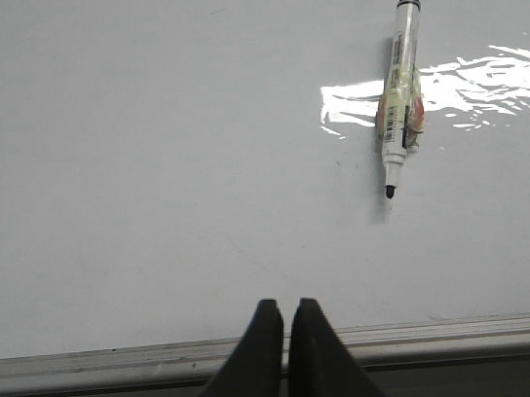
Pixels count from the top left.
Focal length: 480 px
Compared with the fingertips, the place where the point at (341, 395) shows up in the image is lower.
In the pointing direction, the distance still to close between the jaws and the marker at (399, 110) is 19.7 centimeters.
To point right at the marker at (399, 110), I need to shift 7.2 centimeters to the right and 1.9 centimeters up.
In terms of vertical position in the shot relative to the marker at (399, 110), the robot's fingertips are further down.
